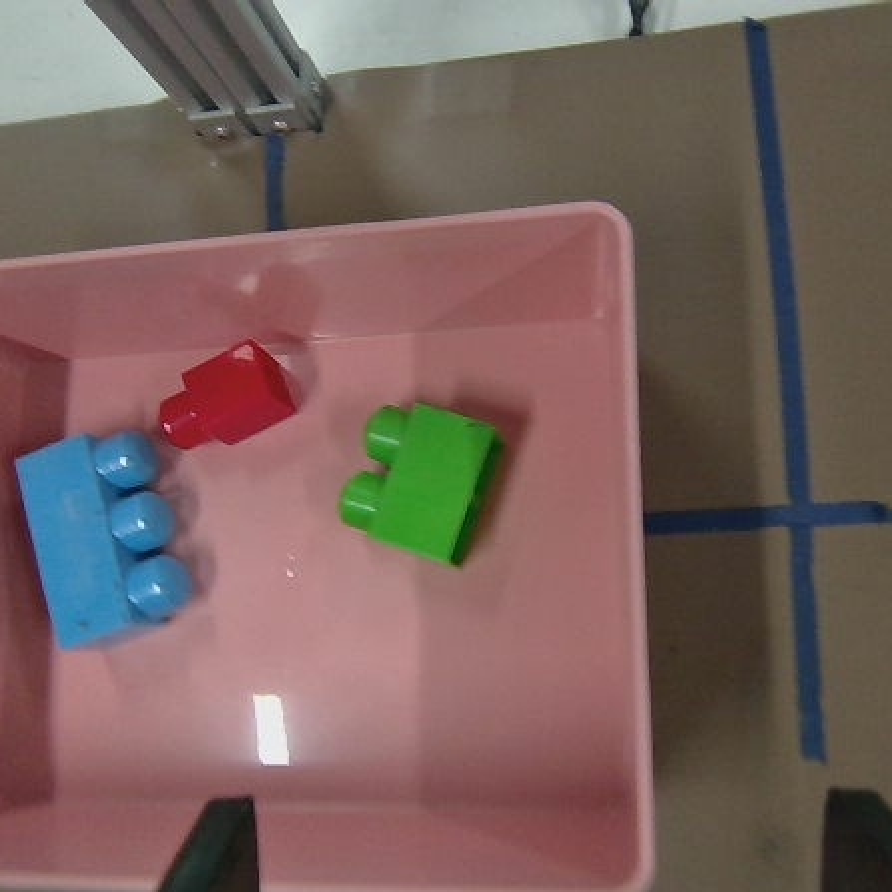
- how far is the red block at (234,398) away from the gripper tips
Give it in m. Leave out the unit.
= 0.307
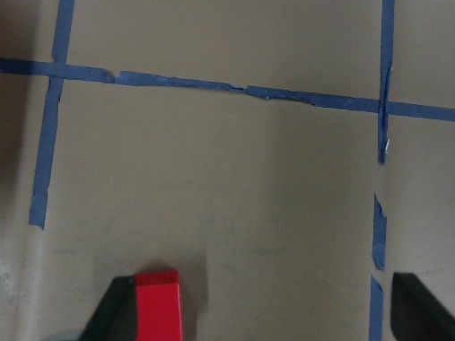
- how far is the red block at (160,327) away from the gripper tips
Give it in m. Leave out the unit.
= 0.114
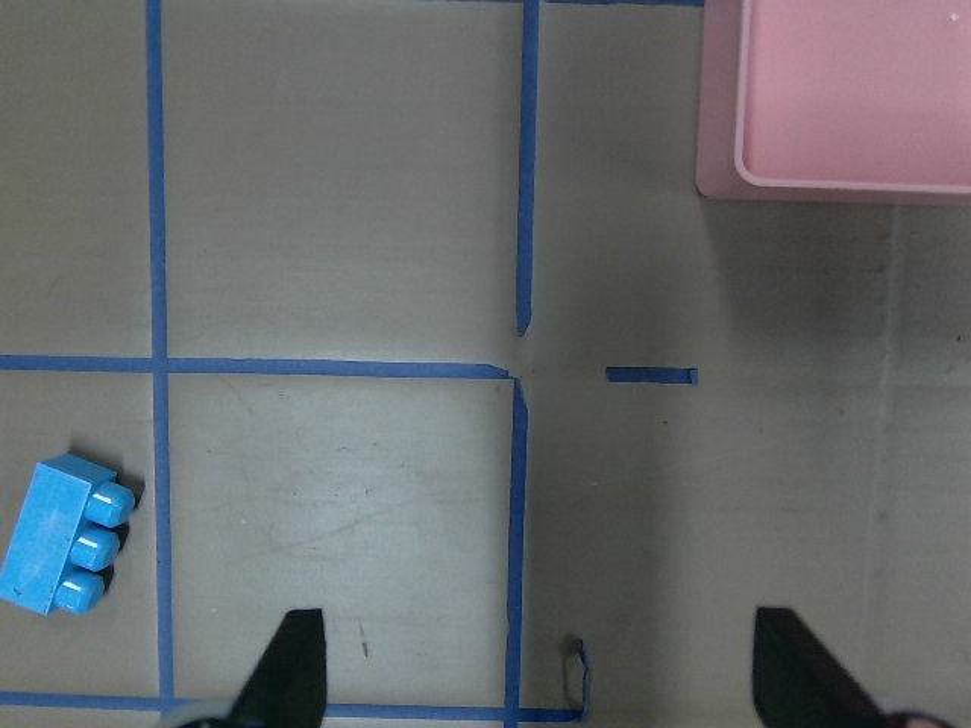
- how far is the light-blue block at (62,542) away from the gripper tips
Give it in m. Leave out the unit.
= 0.410
